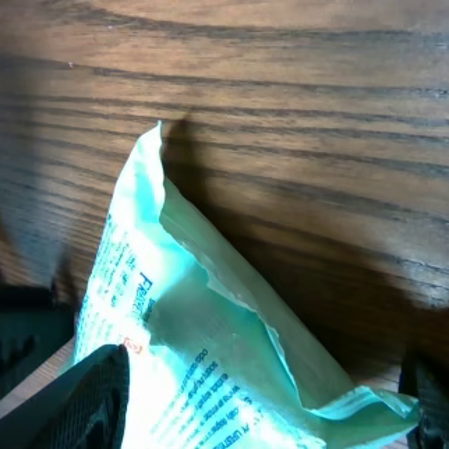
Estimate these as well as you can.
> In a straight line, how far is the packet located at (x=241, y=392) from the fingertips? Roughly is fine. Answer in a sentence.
The packet located at (x=241, y=392) is 7 mm away.
